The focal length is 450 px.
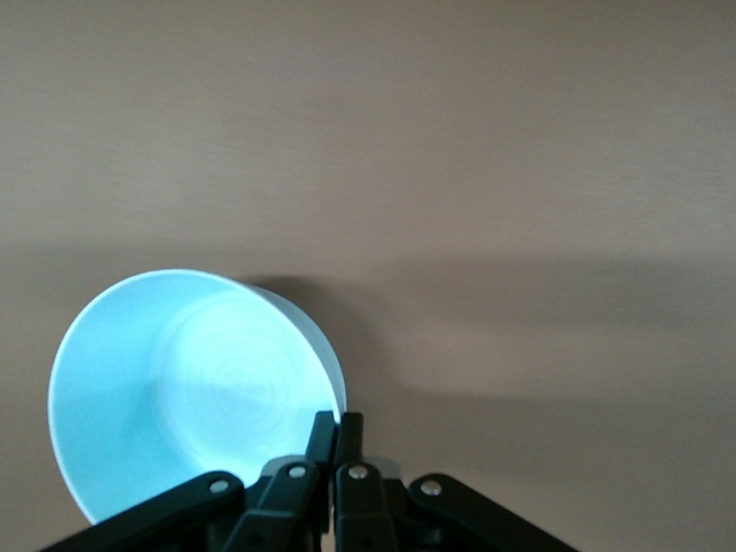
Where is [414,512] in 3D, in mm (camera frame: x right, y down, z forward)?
(11, 57, 108)

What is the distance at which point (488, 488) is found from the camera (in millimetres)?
209

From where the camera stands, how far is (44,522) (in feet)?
0.77

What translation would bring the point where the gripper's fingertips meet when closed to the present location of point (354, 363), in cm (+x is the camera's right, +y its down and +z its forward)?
(0.3, -2.0, 4.3)

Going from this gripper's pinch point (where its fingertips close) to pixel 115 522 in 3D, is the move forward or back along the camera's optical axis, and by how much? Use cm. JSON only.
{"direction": "back", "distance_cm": 6.7}

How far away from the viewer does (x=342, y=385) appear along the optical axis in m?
0.17

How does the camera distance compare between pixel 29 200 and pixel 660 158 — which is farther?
pixel 29 200

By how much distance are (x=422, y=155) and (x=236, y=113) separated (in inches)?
3.37

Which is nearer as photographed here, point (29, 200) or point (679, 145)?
point (679, 145)

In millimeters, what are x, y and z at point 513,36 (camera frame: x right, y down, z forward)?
(60, -101, 185)

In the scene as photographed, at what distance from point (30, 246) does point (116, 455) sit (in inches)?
4.69

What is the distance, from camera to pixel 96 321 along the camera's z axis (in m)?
0.15

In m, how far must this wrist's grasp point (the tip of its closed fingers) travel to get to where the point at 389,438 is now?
0.05

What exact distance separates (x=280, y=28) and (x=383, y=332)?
0.466 ft

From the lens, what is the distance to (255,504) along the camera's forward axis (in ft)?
0.37

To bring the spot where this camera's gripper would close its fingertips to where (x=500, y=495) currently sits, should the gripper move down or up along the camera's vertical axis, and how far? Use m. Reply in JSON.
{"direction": "down", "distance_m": 0.043}

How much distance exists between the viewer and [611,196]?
7.42 inches

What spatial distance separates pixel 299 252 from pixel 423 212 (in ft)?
0.19

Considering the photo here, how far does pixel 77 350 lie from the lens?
156mm

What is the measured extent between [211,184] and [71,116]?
7.4 cm

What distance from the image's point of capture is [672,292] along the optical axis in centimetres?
19.1

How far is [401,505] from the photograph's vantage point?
0.366 ft

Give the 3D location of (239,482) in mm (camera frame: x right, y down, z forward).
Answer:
(-34, 52, 113)

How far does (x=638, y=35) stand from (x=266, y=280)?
0.19 m
